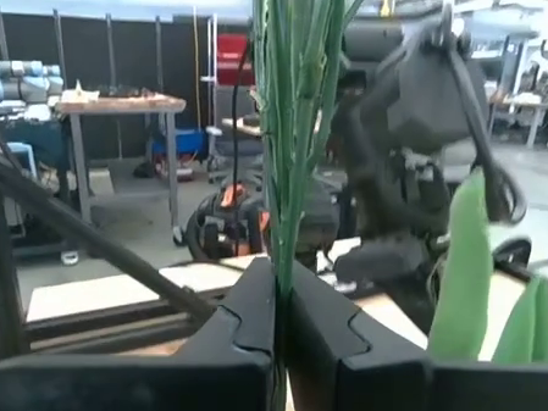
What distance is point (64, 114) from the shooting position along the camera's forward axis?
192.1cm

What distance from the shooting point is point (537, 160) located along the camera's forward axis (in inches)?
191.55

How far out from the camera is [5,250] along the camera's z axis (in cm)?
35.4

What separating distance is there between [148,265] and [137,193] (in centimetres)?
205.2

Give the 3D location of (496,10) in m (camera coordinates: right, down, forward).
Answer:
(2.403, -2.127, 4.505)

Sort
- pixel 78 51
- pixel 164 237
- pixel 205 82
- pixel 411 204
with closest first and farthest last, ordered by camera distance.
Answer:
1. pixel 411 204
2. pixel 164 237
3. pixel 78 51
4. pixel 205 82

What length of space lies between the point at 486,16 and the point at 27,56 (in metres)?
4.677

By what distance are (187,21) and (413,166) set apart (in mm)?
3925

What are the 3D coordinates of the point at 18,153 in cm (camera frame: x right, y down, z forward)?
(-123.3, -25.4, 179.0)

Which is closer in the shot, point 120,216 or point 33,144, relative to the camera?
point 33,144

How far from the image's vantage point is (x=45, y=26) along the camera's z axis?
320.8cm

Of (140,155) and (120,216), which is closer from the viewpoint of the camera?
(120,216)

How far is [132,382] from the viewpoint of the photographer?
0.110ft

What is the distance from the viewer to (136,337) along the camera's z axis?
1.453 feet

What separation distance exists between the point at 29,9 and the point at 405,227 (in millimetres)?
4004

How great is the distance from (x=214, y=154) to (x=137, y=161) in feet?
2.752

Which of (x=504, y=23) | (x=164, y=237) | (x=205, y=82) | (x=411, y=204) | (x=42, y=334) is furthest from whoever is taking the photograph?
(x=504, y=23)

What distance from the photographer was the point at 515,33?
15.120 feet

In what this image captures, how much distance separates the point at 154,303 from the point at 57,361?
0.499 m

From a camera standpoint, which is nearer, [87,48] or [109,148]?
[109,148]

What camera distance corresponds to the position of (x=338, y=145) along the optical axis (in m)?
0.335

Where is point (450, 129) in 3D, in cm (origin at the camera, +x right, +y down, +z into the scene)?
(11.6, -5.0, 27.1)

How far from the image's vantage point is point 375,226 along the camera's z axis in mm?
324
